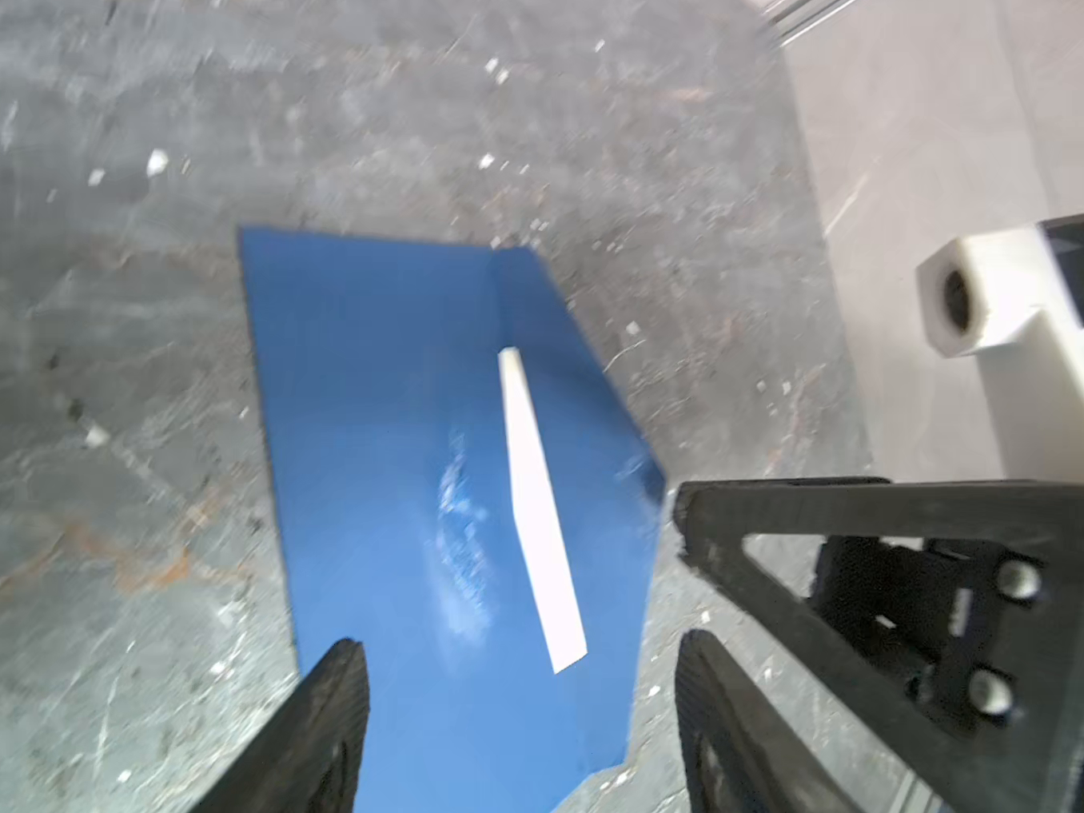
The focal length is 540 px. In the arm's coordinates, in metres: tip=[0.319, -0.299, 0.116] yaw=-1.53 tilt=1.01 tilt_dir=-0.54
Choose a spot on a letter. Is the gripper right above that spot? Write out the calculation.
Letter: pixel (538, 509)
Where the gripper would land: (302, 627)
Error right in the picture ≈ 0.098 m
Error up in the picture ≈ 0.038 m
Picture right, in the arm's axes = (cos(yaw), sin(yaw)) = (cos(-1.53), sin(-1.53)) = (0.041, -0.999)
Picture up, in the arm's axes = (-sin(yaw), cos(yaw)) = (0.999, 0.041)
Move = error right × picture right + error up × picture up = 0.098 × (0.041, -0.999) + 0.038 × (0.999, 0.041) = (0.042, -0.096) m
New position = tip + move = (0.319, -0.299) + (0.042, -0.096) = (0.361, -0.395) m
Distance to move = √(0.042² + (-0.096)²) = 0.105 m
Lined up (within 0.02 m)? 0.105 ≥ 0.02, so no
